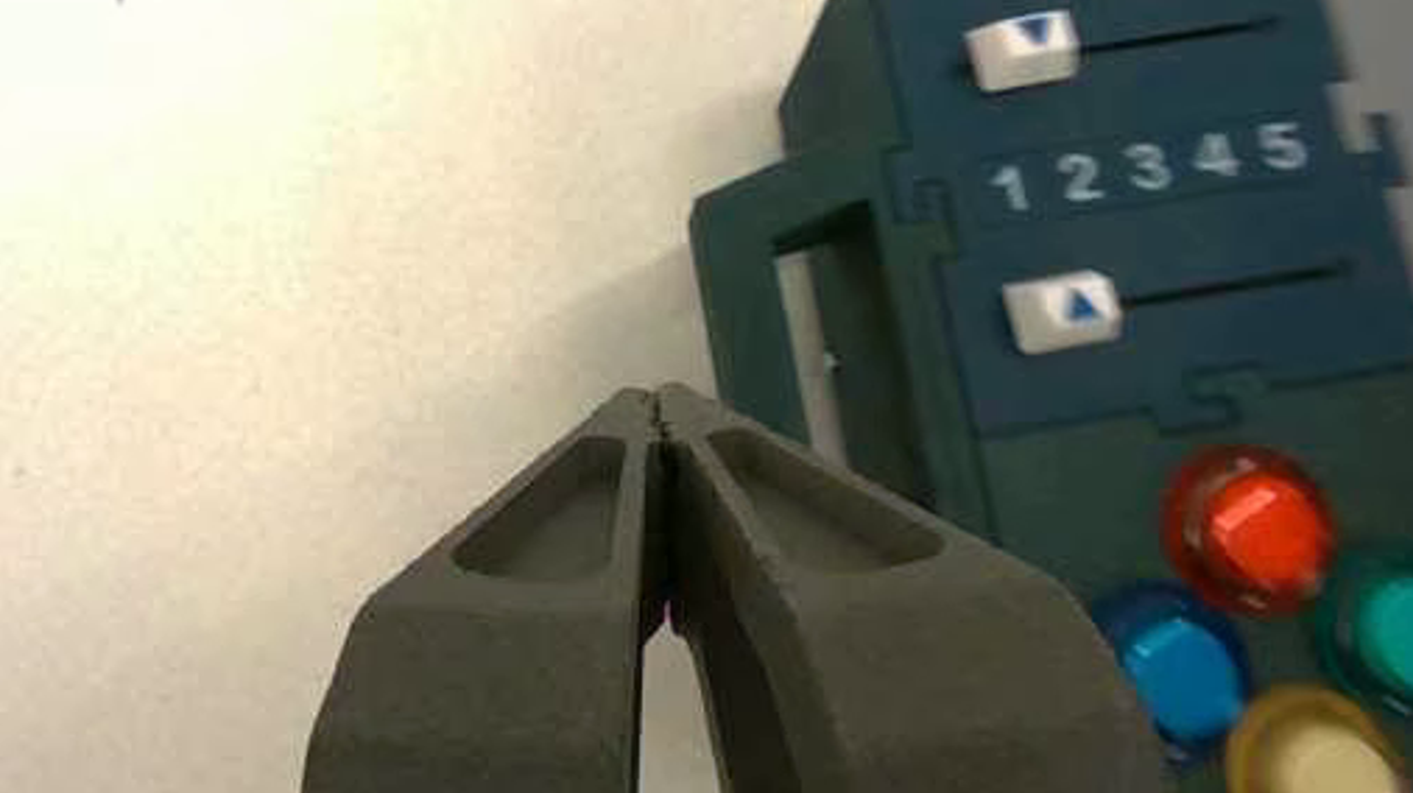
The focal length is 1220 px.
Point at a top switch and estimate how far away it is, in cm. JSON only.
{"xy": [1026, 51], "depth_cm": 24.8}
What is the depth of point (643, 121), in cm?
34.6
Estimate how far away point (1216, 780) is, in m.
0.228
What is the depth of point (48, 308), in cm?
33.2
